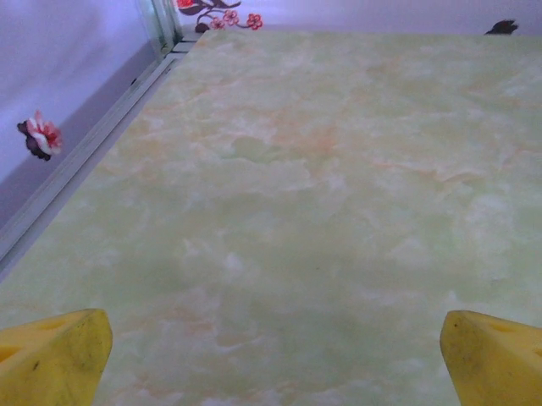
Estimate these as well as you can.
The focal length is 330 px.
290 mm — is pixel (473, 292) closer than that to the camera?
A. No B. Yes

B

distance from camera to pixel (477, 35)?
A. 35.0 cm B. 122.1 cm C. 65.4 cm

A

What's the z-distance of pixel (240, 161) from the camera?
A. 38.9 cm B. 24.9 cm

B

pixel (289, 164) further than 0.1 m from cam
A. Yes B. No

A

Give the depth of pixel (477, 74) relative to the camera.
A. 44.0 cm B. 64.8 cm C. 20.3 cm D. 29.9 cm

D

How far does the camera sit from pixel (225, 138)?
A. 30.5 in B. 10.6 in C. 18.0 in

B

